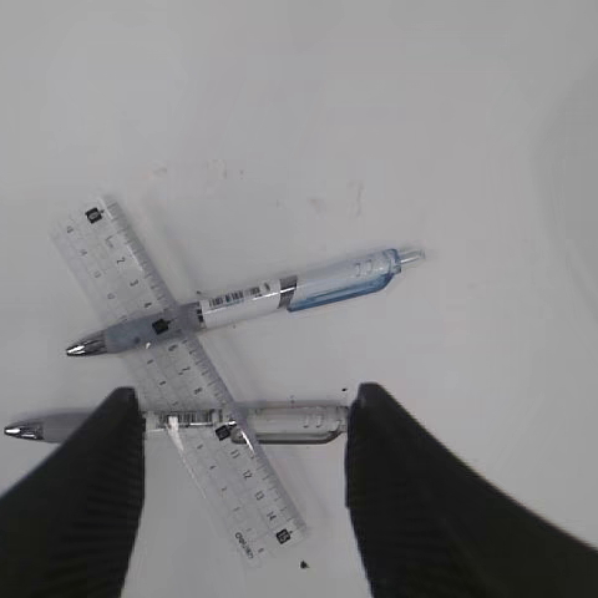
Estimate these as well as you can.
Query: Can you tell how far the ruler at 99,243 is from the camera? Reply in plain English.
Result: From the lens, the ruler at 99,243 is about 23.8 centimeters away.
Query: How far do I need to slide sideways to line up with the ruler at 99,243? Reply in plain English.
Result: Measured left/right from the fingertips, the ruler at 99,243 sits 5.4 centimeters left.
